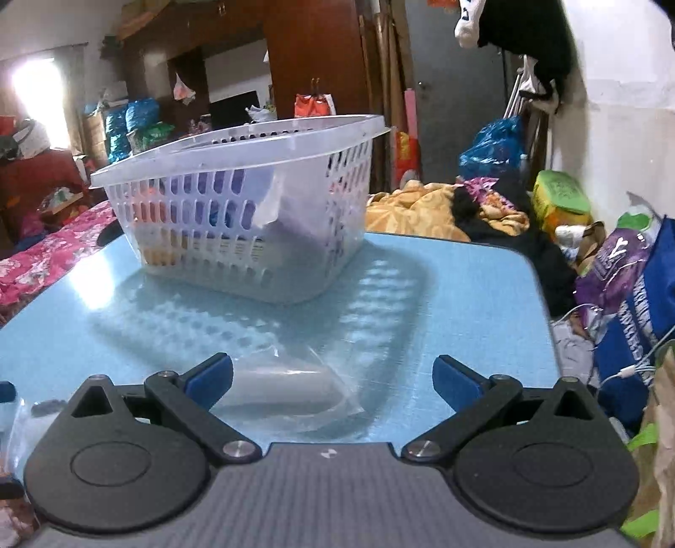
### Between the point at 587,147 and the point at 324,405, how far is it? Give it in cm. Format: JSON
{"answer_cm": 115.5}

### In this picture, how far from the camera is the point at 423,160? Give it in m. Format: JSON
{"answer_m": 2.357}

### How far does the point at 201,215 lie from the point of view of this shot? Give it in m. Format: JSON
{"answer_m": 0.218}

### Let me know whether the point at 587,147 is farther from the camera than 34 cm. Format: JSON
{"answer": true}

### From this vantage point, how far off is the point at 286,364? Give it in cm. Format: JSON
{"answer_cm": 19.3}

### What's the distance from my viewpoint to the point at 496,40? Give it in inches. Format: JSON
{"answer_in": 29.2}

